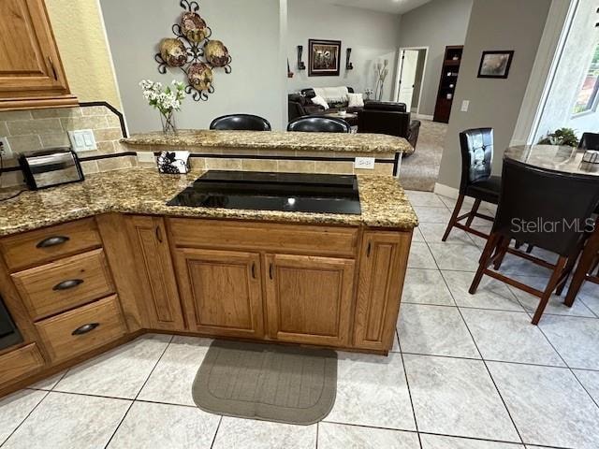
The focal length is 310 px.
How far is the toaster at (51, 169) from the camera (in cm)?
162.8
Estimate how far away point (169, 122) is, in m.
2.033
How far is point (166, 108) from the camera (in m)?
1.841
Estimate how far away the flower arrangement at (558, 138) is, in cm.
295.5
